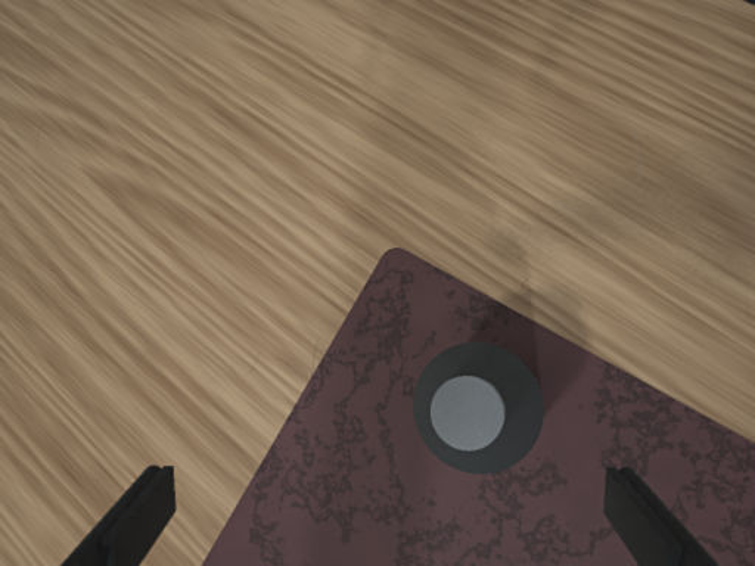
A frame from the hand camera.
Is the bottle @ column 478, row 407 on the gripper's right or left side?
right
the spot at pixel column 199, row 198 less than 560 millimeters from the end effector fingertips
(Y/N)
Y
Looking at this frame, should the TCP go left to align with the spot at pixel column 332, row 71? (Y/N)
Y
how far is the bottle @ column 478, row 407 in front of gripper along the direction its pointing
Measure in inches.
~4.0 inches
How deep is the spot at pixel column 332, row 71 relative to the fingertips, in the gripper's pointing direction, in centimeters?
~33.2 centimeters
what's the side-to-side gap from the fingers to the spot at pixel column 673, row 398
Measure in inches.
6.7 inches right
